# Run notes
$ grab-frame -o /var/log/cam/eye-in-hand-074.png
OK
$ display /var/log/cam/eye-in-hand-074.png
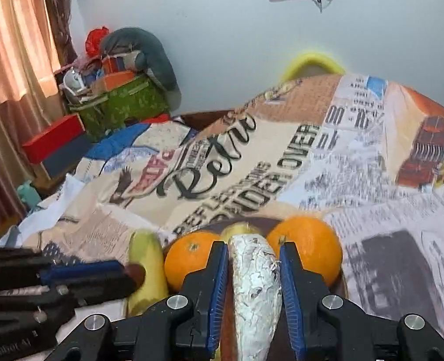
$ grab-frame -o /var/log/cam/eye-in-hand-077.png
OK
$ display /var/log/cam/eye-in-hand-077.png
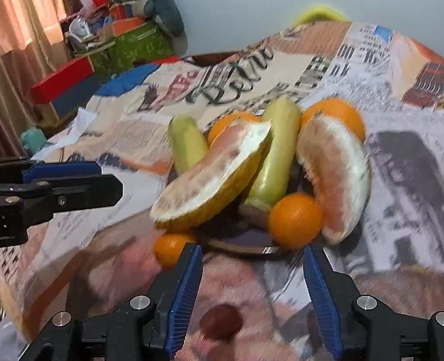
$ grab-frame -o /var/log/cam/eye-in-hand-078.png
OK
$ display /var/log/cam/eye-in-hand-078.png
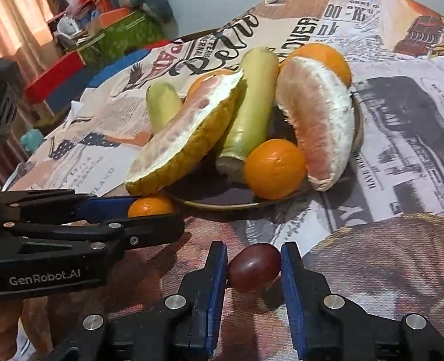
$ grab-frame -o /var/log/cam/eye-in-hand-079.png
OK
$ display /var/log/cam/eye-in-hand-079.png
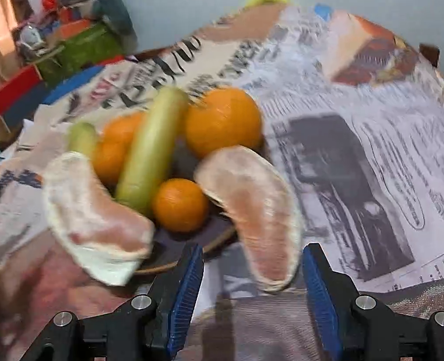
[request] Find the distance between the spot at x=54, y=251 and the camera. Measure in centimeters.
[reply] 20.3 centimetres
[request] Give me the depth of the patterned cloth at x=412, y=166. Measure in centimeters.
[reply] 19.8 centimetres
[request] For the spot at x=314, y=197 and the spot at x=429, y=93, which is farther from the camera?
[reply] The spot at x=429, y=93
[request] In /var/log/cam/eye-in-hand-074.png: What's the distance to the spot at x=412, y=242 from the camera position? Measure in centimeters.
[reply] 20.8 centimetres
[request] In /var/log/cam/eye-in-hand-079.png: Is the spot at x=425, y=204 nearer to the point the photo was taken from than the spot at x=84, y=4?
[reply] Yes
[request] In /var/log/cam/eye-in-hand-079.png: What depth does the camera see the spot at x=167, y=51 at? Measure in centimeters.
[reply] 48.7 centimetres
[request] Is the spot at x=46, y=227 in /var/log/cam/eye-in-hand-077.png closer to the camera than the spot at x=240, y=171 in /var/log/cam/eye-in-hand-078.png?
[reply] No
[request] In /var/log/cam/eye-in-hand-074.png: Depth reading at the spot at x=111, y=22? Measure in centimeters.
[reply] 164.1 centimetres
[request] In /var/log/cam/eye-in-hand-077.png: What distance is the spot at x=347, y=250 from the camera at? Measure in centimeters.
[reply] 17.9 centimetres
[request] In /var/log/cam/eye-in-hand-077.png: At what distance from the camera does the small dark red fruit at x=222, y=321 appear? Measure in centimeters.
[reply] 14.9 centimetres
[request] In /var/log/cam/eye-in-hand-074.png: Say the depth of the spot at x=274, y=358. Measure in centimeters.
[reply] 16.0 centimetres
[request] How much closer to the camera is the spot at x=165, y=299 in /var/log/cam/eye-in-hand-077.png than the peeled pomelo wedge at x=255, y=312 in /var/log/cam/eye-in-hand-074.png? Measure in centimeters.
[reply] 2.2 centimetres
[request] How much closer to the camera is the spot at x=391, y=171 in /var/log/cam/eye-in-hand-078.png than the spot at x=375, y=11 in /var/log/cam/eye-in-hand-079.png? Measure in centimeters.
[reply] 87.0 centimetres
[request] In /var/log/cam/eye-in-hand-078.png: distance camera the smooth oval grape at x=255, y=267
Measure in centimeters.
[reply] 11.1 centimetres
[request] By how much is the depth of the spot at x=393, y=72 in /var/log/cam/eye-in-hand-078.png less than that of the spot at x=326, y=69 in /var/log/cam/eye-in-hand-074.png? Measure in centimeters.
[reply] 101.2 centimetres
